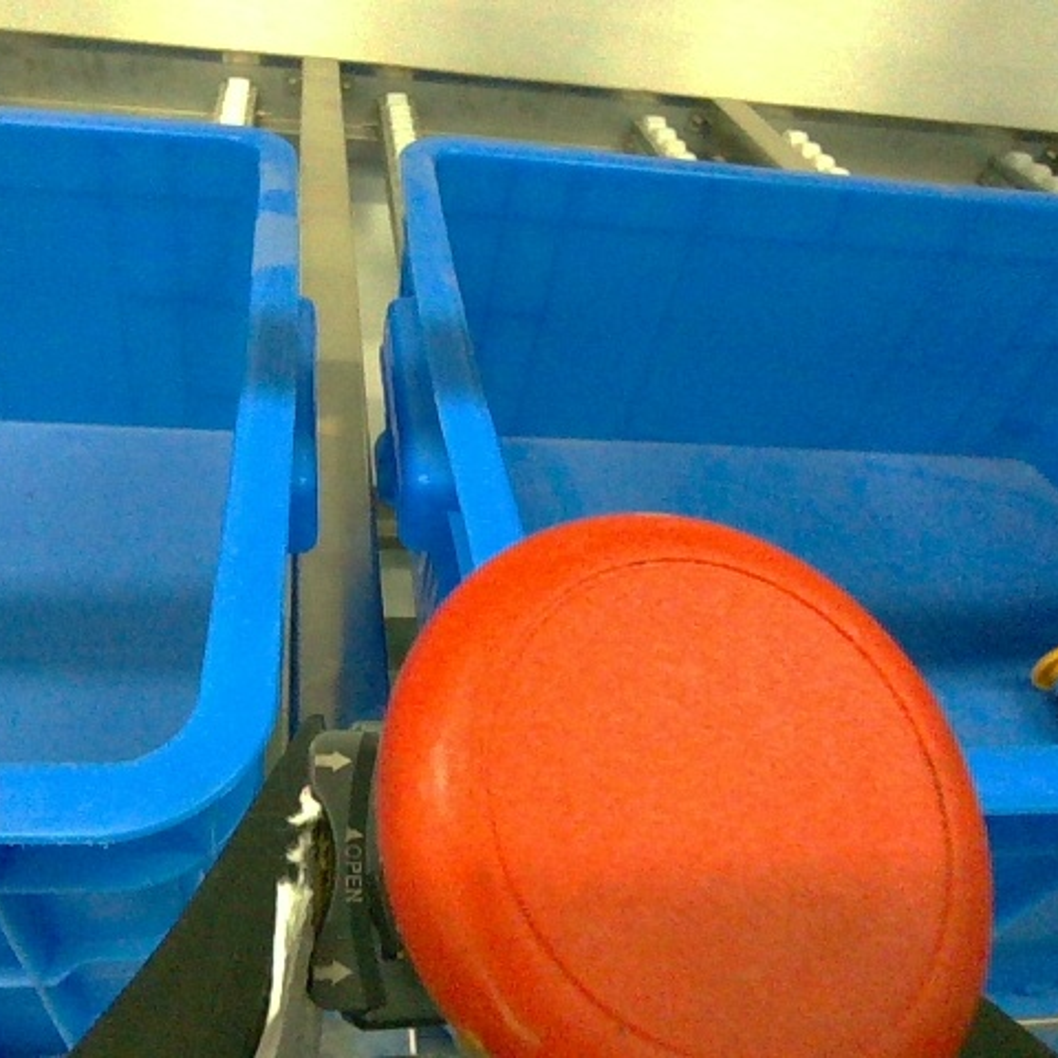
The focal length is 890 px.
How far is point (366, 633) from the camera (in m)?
0.373
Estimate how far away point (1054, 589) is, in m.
0.474
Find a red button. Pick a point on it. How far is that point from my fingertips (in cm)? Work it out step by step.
Where the fingertips would meet: pixel (494, 753), depth: about 10.0 cm
Red button: pixel (682, 805), depth: about 5.3 cm
Forward = object depth - fingertip depth = 5.3 - 10.0 = -4.7 cm
Right of the fingertips: about 0.7 cm
Down from the fingertips: about -0.8 cm
Total distance = sqrt(forward^2 + right^2 + down^2) = sqrt((-4.7)^2 + 0.7^2 + (-0.8)^2) = 4.8 cm
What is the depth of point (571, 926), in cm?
6.1
